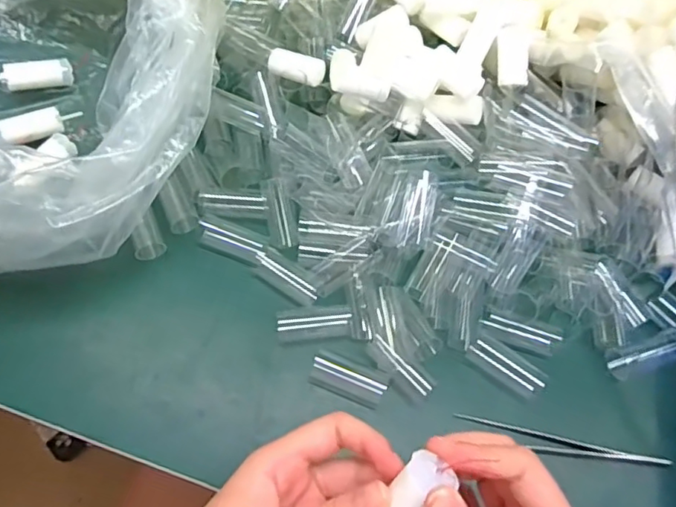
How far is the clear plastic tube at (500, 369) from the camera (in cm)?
36.5
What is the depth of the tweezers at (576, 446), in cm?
34.9
